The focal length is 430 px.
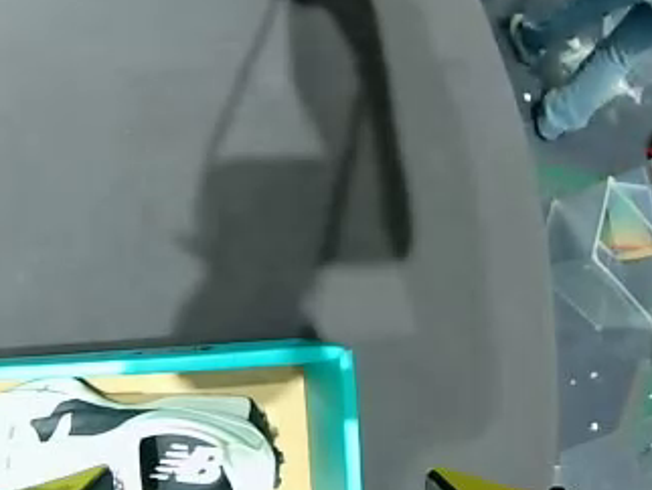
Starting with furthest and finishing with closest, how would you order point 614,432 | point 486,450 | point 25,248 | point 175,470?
1. point 614,432
2. point 486,450
3. point 25,248
4. point 175,470

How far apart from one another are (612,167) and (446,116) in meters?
1.59

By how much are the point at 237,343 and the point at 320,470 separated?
0.13m

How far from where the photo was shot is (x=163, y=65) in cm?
39.3

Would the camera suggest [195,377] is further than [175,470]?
Yes

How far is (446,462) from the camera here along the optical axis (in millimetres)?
373

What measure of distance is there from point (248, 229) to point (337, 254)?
0.271ft

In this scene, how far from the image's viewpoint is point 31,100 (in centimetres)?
35.8

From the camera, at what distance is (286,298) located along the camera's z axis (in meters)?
0.37

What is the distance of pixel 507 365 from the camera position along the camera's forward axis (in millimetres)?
408

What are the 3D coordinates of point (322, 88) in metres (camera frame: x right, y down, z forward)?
(-0.001, -0.162, 0.421)

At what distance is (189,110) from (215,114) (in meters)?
0.03

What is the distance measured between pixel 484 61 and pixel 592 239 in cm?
127.1

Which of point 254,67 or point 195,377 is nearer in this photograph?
point 195,377

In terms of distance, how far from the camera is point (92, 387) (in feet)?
1.02

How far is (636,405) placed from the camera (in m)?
1.38

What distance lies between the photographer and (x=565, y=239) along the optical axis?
4.632 ft

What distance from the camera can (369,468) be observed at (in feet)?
1.17

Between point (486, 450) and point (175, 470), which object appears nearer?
point (175, 470)

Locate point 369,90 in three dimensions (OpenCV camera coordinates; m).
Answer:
(0.047, -0.164, 0.432)

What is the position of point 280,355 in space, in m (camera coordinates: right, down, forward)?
(-0.025, 0.060, 0.227)

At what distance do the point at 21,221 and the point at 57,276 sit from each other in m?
0.07

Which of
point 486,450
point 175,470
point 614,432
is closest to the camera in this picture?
point 175,470
